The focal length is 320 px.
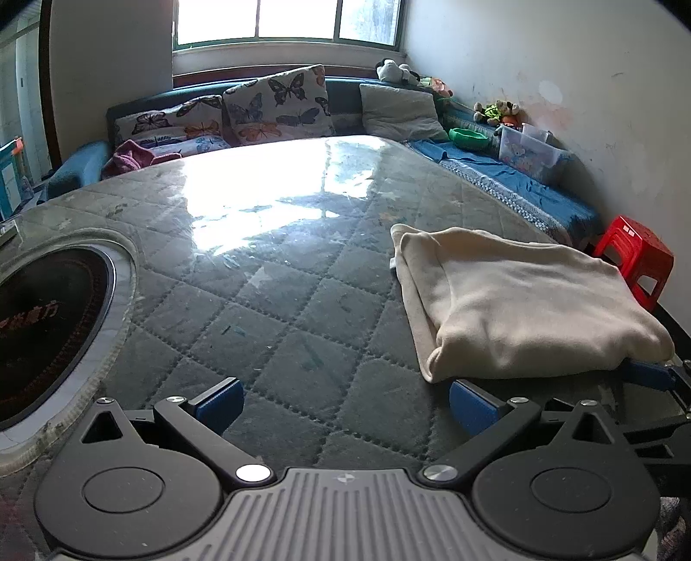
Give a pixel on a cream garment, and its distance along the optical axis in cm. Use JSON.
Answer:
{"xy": [518, 302], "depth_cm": 22.5}

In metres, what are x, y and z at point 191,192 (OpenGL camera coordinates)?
(-0.199, 0.141, -0.356)

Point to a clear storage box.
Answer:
(529, 148)

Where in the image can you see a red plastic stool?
(635,254)

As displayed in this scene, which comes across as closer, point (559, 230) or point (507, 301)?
point (507, 301)

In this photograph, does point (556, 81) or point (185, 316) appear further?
point (556, 81)

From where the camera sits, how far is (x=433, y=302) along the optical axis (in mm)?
228

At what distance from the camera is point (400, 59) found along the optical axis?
2.413 m

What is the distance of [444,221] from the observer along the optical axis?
0.348 m

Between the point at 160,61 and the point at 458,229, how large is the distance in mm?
1980

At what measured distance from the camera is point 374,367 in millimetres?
201

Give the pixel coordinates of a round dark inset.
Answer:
[47,310]

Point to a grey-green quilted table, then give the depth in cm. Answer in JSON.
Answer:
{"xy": [280, 276], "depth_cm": 25.5}

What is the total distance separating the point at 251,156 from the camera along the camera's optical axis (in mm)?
467

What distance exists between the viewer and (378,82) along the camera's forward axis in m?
1.863

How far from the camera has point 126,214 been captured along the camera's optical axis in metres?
0.310

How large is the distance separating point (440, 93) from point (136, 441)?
2.694 m

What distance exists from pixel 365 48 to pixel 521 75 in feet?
4.724

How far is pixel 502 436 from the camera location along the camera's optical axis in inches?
2.90

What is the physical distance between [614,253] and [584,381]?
1629mm

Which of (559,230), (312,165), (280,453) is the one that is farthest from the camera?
(559,230)

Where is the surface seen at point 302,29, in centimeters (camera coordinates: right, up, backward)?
(-38.1, 232.8, -196.6)
